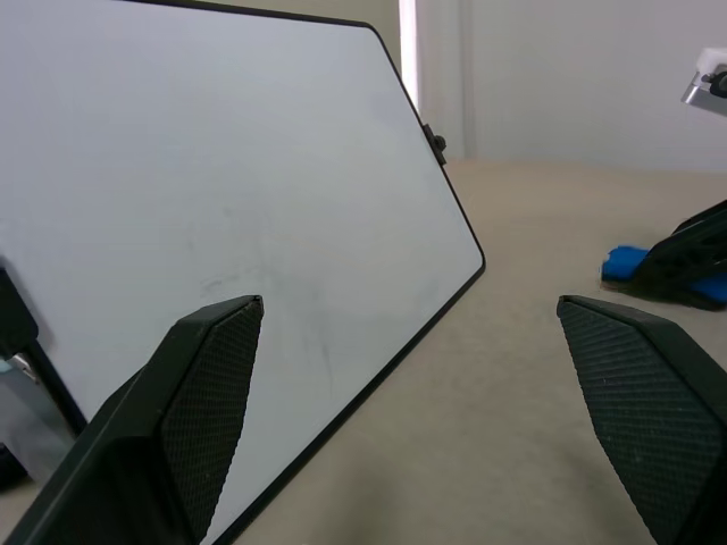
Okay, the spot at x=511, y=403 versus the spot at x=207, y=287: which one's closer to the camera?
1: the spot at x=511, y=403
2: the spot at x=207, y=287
2
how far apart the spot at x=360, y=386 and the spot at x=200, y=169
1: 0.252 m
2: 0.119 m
2
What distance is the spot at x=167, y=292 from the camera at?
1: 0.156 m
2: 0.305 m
1
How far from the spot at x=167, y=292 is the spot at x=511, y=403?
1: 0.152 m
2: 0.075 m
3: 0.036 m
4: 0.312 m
1
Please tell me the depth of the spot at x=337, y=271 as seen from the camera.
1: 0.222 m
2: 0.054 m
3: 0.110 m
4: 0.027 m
1
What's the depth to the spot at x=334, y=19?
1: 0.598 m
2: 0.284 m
2
